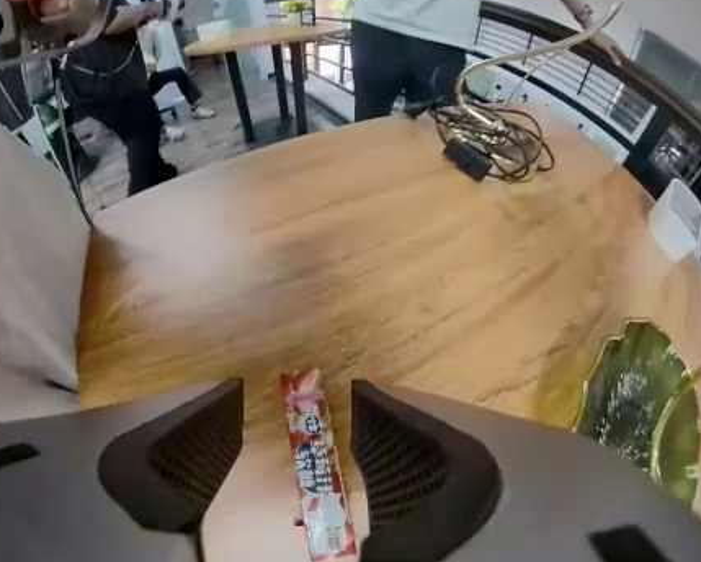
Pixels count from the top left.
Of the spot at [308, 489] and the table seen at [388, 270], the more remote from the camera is the table seen at [388, 270].
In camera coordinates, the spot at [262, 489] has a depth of 120 millimeters.
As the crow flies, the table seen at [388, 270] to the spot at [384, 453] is 140 millimeters.
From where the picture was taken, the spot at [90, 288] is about 156 millimeters away.
